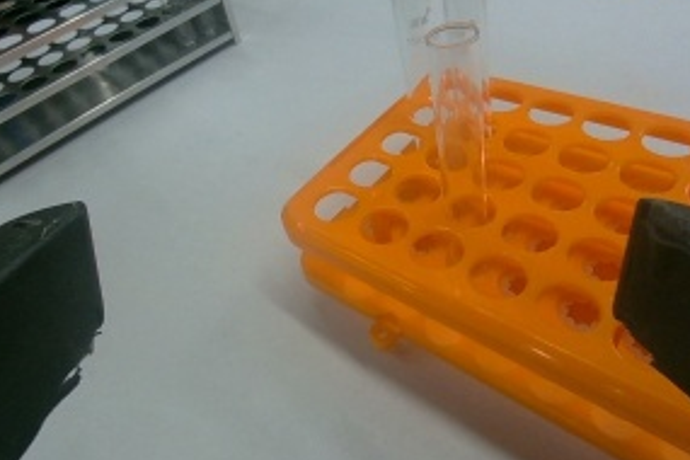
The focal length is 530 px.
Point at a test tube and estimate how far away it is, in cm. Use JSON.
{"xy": [453, 47], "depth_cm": 14.5}
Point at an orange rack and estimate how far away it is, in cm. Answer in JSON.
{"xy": [480, 282], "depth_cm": 17.2}
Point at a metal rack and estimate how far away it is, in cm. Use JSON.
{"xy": [35, 71], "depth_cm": 35.7}
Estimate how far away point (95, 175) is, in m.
0.338
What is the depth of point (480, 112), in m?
0.165
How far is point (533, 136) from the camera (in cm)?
21.4
